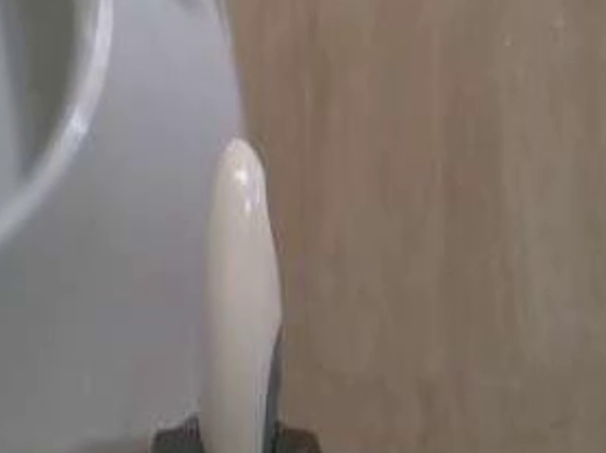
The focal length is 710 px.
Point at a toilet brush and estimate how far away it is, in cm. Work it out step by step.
Position in the image: (236, 329)
Edge pixels: (206, 334), (280, 337)
Apparent span = sqrt((280 - 206)^2 + (337 - 334)^2) = 74 px
Physical span ≈ 1.9 cm
Depth = focal length * physical span / apparent span = 710 * 1.9 / 74 = 18.2 cm
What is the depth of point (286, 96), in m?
0.674
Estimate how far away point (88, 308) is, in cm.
24.8
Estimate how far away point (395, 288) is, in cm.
58.4
